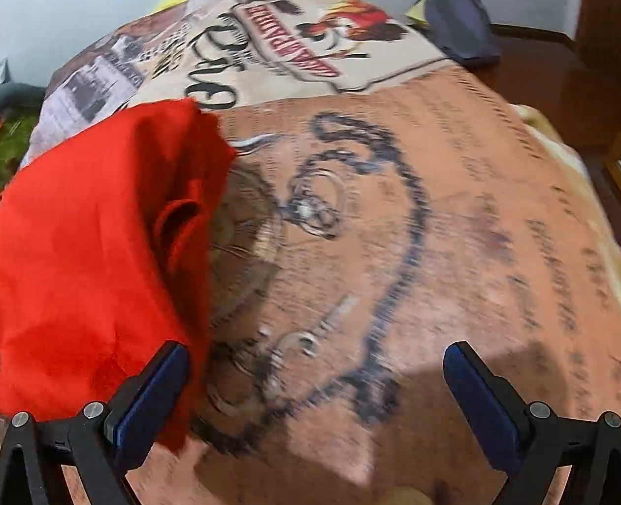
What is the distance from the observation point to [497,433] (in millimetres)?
59

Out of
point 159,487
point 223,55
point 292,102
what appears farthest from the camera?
point 223,55

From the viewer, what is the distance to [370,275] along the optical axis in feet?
0.512

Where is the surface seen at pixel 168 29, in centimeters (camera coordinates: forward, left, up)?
(43.8, 28.8, 45.4)

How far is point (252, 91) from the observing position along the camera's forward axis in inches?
10.07

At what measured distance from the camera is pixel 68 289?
5.02 inches

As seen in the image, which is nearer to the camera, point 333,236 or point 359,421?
point 359,421

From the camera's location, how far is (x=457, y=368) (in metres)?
0.090

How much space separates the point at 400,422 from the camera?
11.4 centimetres

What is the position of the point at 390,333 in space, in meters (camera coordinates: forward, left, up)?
(0.138, -0.039, -0.039)

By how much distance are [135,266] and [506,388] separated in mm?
151

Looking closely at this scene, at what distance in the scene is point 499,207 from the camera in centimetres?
13.8

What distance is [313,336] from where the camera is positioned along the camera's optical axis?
151 millimetres

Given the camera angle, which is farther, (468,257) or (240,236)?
(240,236)

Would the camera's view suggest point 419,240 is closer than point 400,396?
No

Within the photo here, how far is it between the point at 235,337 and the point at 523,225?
16.7 cm

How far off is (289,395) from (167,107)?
178 millimetres

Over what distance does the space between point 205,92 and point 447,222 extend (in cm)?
25.2

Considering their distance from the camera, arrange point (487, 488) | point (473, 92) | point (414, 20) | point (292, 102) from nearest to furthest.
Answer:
point (487, 488) < point (473, 92) < point (292, 102) < point (414, 20)

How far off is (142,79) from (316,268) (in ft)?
1.700

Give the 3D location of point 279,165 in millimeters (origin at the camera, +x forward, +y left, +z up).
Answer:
(217, 23, 65)

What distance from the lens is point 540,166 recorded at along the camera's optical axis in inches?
5.55

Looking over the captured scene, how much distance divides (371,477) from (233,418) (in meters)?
0.072
